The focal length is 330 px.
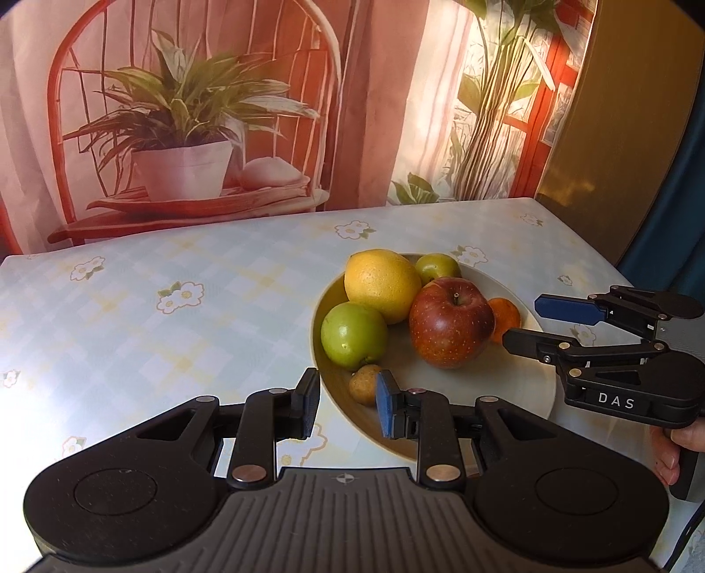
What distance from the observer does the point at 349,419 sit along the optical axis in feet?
0.589

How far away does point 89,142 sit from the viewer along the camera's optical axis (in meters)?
0.299

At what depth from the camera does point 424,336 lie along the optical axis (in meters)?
0.209

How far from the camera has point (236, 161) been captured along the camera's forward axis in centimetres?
40.4

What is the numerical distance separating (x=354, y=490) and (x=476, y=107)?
0.587 m

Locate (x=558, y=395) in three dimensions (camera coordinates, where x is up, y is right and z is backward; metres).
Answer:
(-0.083, 0.181, -0.230)

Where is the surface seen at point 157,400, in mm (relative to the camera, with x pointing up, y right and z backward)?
(-72, -131, -196)

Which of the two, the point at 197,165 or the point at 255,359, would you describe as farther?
the point at 197,165

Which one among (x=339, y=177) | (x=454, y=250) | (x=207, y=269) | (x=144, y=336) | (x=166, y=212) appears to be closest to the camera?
(x=144, y=336)

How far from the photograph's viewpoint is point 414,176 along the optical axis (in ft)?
1.772

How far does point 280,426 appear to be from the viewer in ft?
0.328

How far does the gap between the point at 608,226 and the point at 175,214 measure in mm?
919

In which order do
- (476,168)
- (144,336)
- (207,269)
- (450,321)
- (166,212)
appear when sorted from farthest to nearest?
(476,168) → (166,212) → (207,269) → (144,336) → (450,321)

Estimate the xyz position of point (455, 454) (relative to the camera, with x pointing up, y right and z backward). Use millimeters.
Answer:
(-36, 25, -66)

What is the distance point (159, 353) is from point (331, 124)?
36.7 centimetres

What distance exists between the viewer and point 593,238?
0.646 meters

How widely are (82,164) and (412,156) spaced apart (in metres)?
0.511

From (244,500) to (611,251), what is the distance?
0.938m

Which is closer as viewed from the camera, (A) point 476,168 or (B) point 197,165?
(B) point 197,165

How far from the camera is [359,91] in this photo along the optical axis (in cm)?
39.3

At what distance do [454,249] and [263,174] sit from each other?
276mm

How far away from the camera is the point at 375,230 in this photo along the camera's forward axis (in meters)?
0.375

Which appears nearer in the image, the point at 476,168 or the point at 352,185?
the point at 352,185
